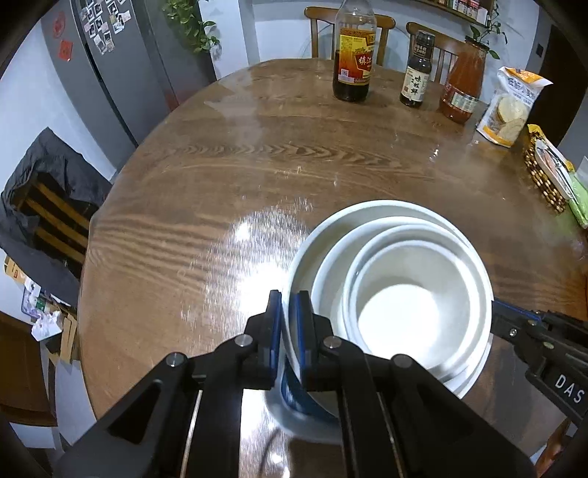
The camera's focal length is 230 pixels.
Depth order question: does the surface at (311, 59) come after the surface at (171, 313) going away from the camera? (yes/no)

Yes.

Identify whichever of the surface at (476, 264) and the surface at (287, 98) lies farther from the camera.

surface at (287, 98)

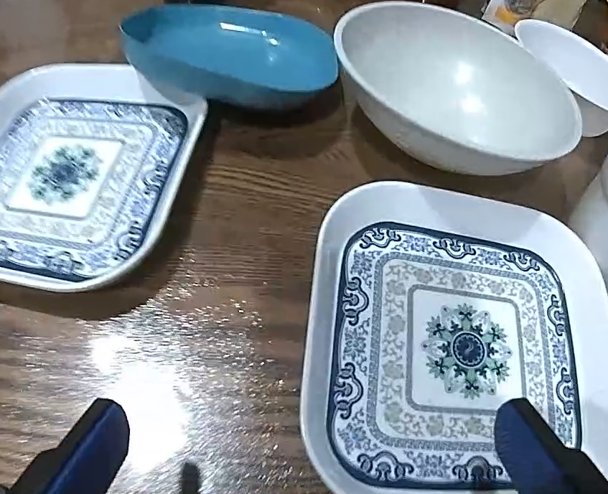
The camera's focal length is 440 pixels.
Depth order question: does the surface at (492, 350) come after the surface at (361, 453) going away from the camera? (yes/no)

Yes.

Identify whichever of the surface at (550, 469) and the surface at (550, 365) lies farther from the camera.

surface at (550, 365)

